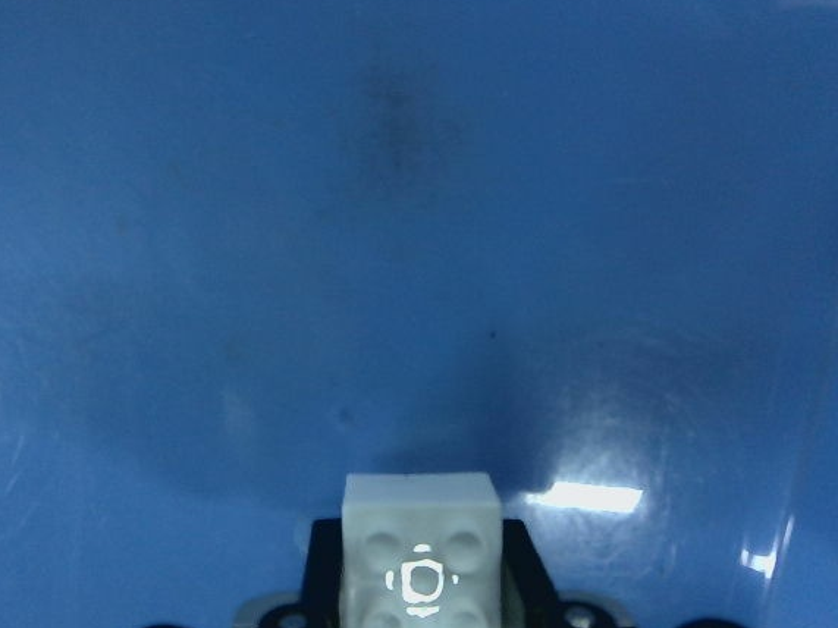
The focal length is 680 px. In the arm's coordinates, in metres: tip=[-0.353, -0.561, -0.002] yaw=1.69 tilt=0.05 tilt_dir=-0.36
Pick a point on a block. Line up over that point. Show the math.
Block: at (421, 534)
Going straight down, the gripper lands at: (424, 552)
Error right in the image ≈ -0.002 m
Error up in the image ≈ 0.015 m
Image right, in the arm's axes = (cos(yaw), sin(yaw)) = (cos(1.69), sin(1.69)) = (-0.119, 0.993)
Image up, in the arm's axes = (-sin(yaw), cos(yaw)) = (-0.993, -0.119)
Move = error right × image right + error up × image up = -0.002 × (-0.119, 0.993) + 0.015 × (-0.993, -0.119) = (-0.015, -0.004) m
Target = tip + move = (-0.353, -0.561) + (-0.015, -0.004) = (-0.368, -0.565) m
Distance to move = √((-0.015)² + (-0.004)²) = 0.016 m
Lined up already (within 0.02 m)? 0.016 < 0.02, so yes
